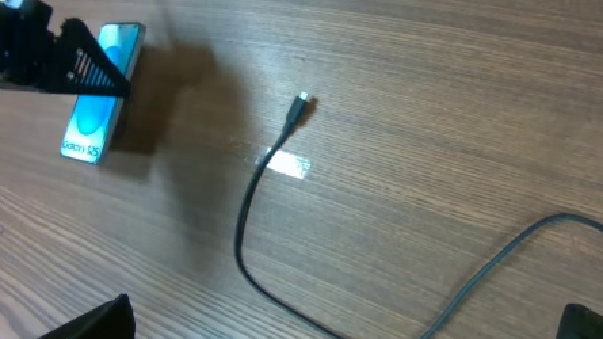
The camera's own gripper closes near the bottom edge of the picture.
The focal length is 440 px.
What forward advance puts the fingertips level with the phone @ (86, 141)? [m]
~0.335 meters.
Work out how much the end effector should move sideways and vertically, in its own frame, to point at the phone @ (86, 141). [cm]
Left 26.3 centimeters and down 9.2 centimeters.
